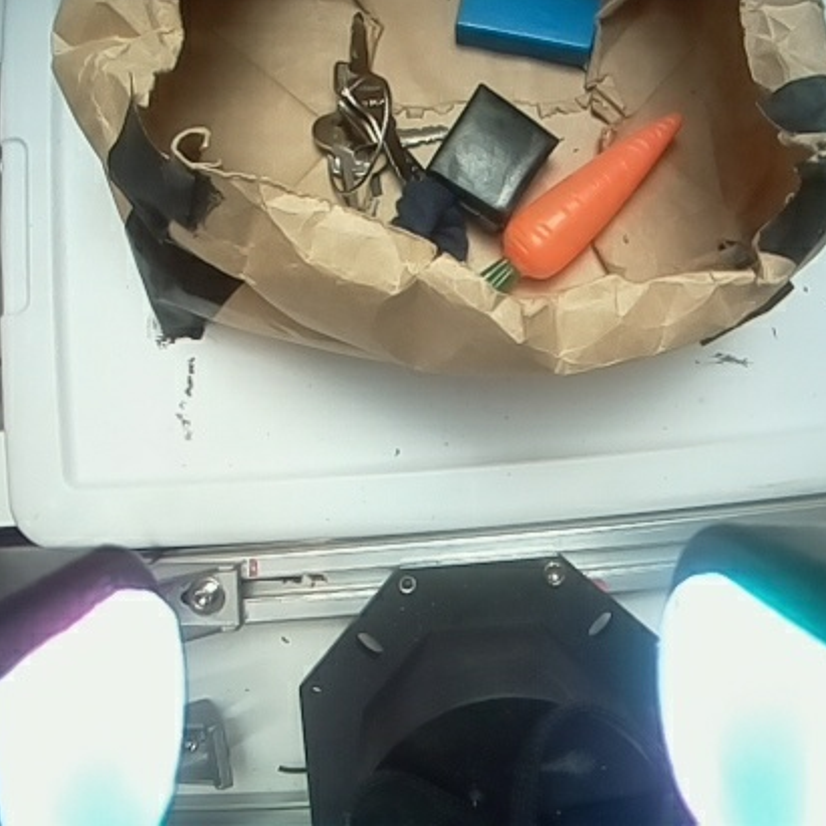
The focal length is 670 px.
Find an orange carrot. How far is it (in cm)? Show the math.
Position in the image: (591, 201)
Edges: (576, 171), (618, 213)
Span in pixels = sqrt((618 - 576)^2 + (213 - 171)^2) = 59 px
Physical span ≈ 2.6 cm
Depth = focal length * physical span / span in pixels = 670 * 2.6 / 59 = 29.5 cm
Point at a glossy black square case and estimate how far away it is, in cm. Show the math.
Position in the image: (491, 151)
Edges: (459, 202), (520, 110)
Span in pixels = sqrt((520 - 459)^2 + (202 - 110)^2) = 110 px
Physical span ≈ 4.8 cm
Depth = focal length * physical span / span in pixels = 670 * 4.8 / 110 = 29.2 cm
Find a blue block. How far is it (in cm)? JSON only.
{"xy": [529, 13], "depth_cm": 29.2}
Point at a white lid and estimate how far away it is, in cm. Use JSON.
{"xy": [453, 443], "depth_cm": 29.9}
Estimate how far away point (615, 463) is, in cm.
29.6
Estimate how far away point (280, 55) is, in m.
0.306
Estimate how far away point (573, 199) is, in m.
0.277
